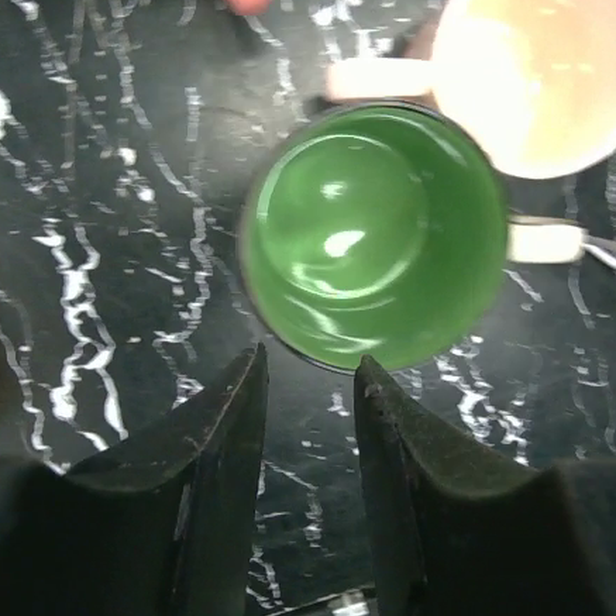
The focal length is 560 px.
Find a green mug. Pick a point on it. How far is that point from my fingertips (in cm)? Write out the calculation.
Where the fingertips would meet: at (308, 360), depth ≈ 14.9 cm
Green mug: at (377, 233), depth ≈ 29.9 cm
Ahead = object depth − fingertip depth = 29.9 − 14.9 = 15.0 cm
Right of the fingertips ≈ 3.5 cm
Down from the fingertips ≈ -4.9 cm
Straight-line distance = √(ahead² + right² + down²) = √(15.0² + 3.5² + (-4.9)²) = 16.2 cm
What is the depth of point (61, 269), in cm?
30.0
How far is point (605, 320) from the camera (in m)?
0.334
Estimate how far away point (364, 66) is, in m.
0.216
